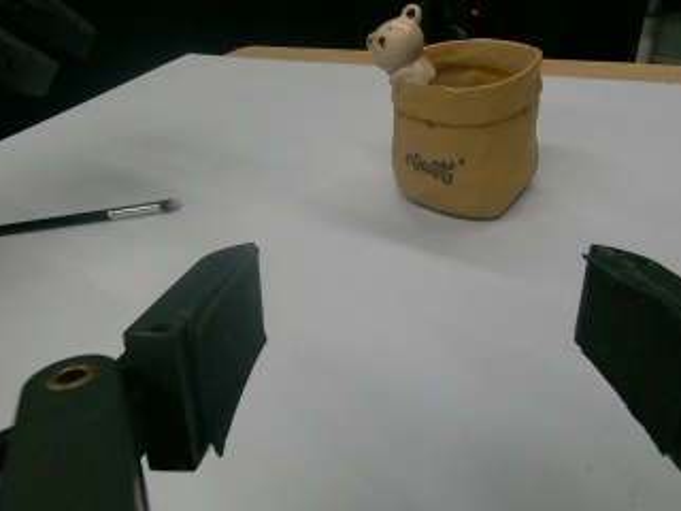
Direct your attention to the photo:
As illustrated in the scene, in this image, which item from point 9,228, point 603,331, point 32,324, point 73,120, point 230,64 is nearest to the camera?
point 603,331

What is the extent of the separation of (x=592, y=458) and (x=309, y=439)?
0.101 meters

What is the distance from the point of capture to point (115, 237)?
0.325 metres

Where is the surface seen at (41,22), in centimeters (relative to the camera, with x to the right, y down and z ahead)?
(-18.3, -14.4, 30.1)

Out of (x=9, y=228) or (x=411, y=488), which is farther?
(x=9, y=228)

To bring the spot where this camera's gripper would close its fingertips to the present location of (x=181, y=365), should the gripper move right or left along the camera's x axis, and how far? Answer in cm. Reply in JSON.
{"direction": "left", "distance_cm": 4.1}

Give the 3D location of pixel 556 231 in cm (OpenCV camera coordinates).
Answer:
(11.4, -1.3, 23.5)

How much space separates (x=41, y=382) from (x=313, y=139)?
33.7 centimetres

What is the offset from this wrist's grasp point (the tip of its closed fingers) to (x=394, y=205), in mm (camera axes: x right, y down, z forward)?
(16, -37, 173)

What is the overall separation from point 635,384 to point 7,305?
1.073ft

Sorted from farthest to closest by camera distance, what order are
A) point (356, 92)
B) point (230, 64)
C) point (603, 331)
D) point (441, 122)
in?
point (230, 64)
point (356, 92)
point (441, 122)
point (603, 331)

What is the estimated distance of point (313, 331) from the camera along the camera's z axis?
22.1cm

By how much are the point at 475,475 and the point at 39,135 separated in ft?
1.799

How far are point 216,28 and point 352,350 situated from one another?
77.3cm

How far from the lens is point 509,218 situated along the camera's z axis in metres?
0.251

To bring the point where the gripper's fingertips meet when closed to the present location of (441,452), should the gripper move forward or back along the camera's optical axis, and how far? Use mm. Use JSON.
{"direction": "forward", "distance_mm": 50}

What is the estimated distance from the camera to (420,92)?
0.736ft

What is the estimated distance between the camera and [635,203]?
0.239m

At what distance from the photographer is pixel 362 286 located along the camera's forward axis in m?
0.236

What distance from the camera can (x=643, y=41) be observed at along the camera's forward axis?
132.3cm

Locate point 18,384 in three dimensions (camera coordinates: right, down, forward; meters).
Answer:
(-0.155, 0.062, 0.237)

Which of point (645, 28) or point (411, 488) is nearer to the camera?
point (411, 488)

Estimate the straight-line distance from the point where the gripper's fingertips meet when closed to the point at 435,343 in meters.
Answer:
0.096

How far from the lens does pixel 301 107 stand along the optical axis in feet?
1.443

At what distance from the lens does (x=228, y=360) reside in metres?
0.081

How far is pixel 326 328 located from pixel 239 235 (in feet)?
0.351

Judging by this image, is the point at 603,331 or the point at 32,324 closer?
the point at 603,331
